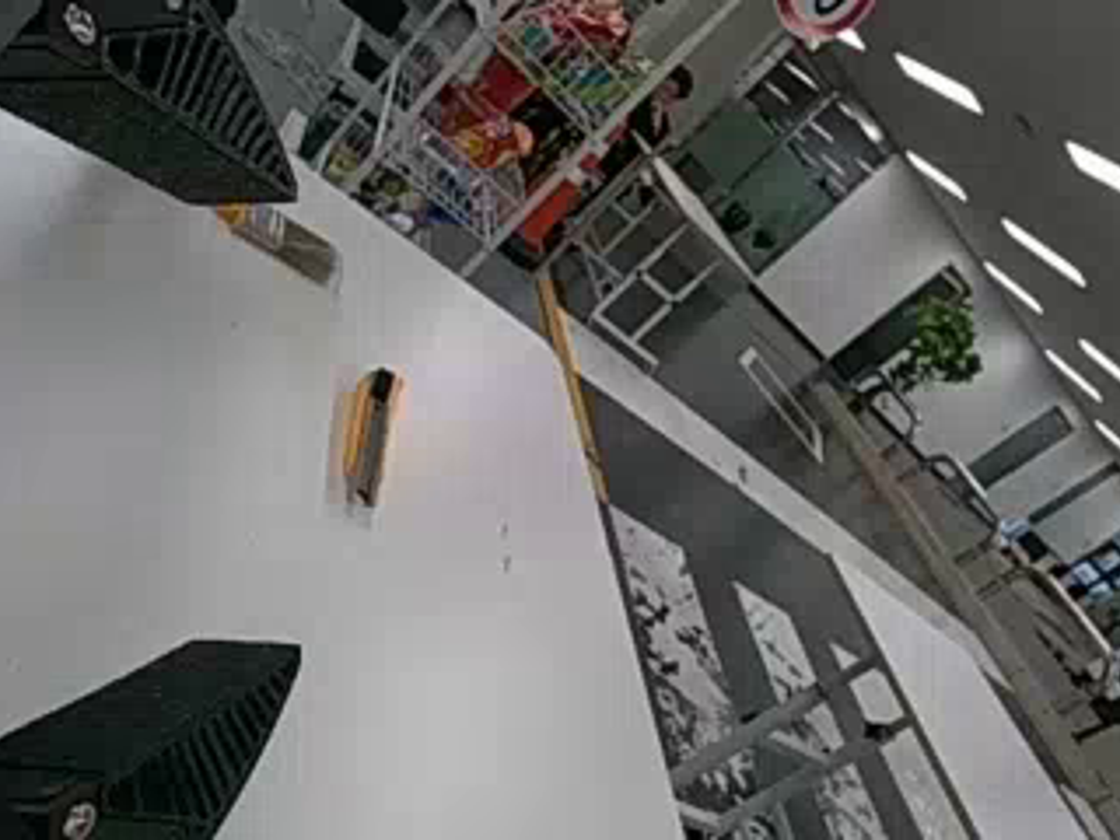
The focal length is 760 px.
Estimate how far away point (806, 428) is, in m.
6.28
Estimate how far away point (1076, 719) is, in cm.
573.4
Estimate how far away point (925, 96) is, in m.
6.30
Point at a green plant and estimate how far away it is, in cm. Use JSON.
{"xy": [939, 358], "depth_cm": 725.1}
